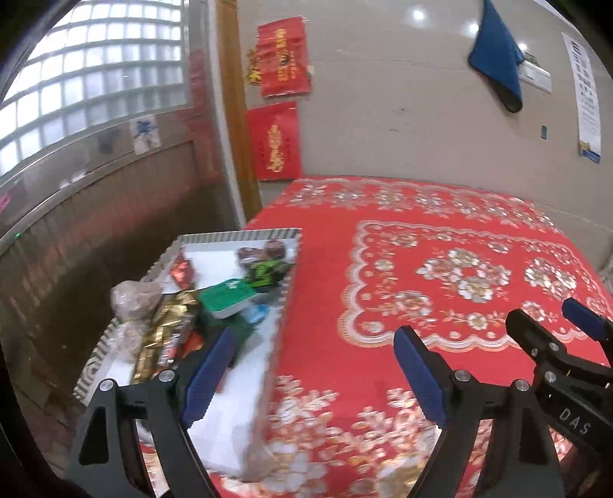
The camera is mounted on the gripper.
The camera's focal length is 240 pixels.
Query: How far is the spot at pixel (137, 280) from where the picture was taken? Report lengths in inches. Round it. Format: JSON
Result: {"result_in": 16}
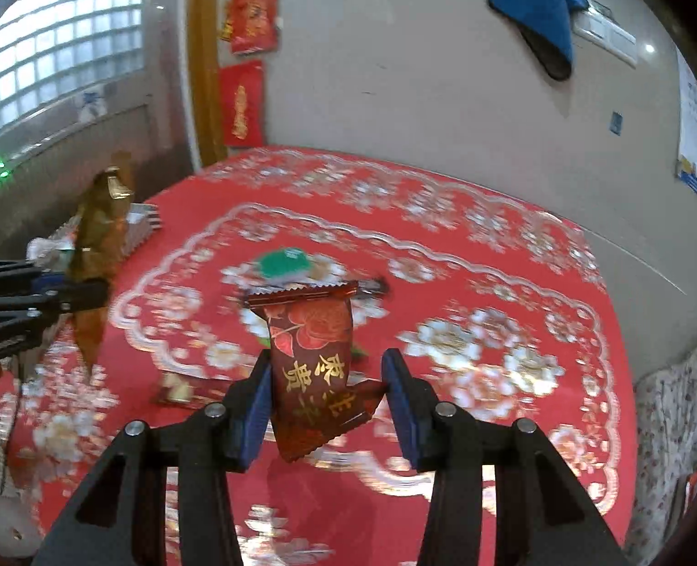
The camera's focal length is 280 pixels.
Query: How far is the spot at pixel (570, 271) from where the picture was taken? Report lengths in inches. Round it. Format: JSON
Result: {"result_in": 13}
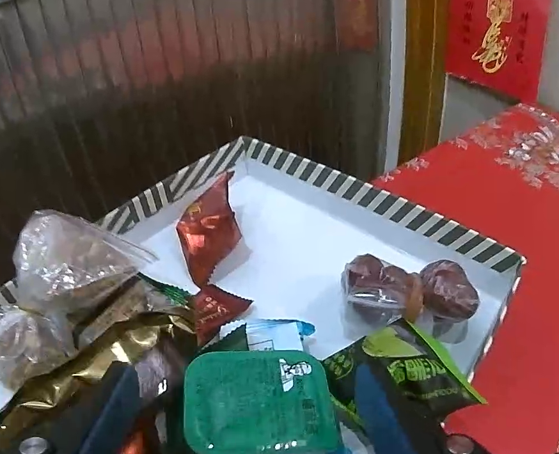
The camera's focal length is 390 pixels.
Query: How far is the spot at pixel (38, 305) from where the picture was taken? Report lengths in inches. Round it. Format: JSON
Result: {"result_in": 7}
